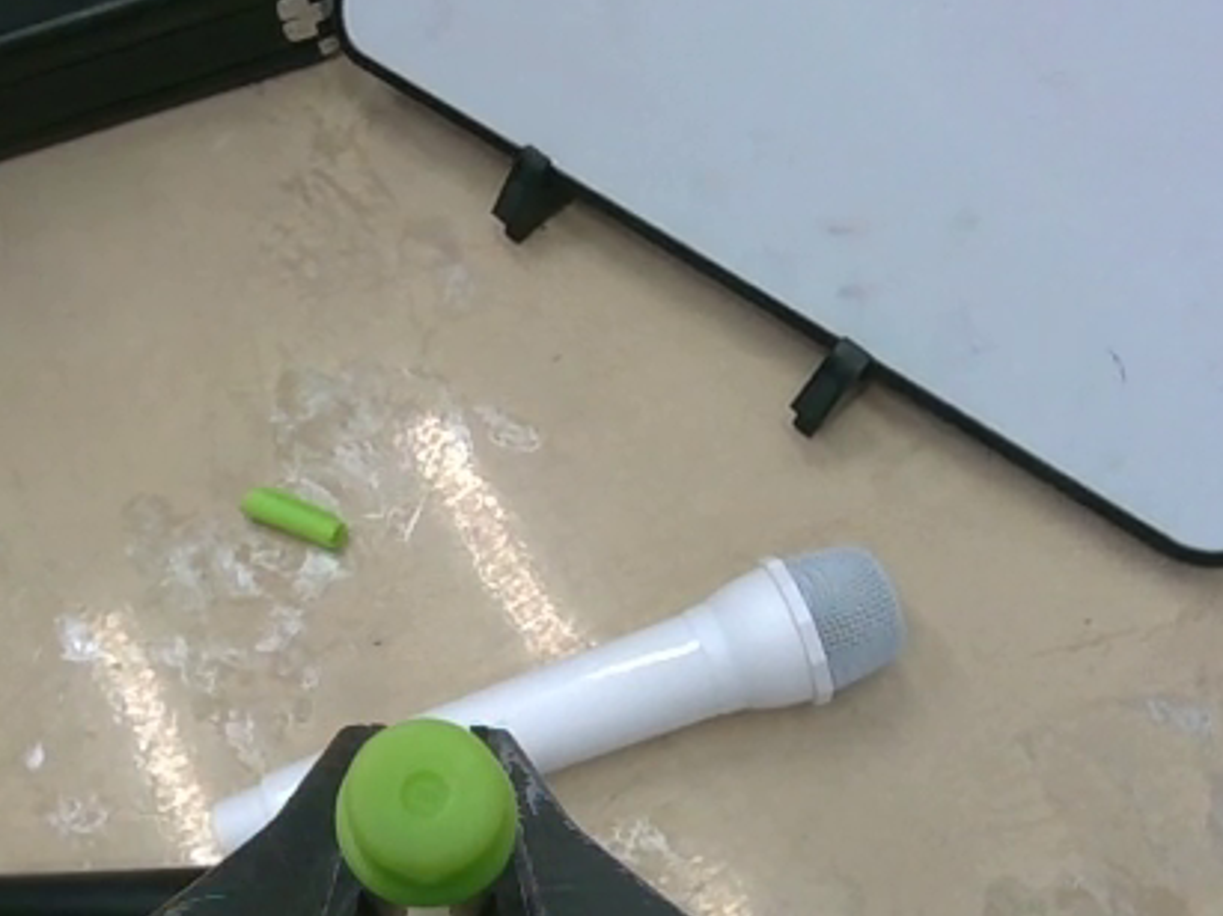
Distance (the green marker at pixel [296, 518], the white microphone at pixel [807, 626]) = 19cm
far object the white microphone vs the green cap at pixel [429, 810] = the white microphone
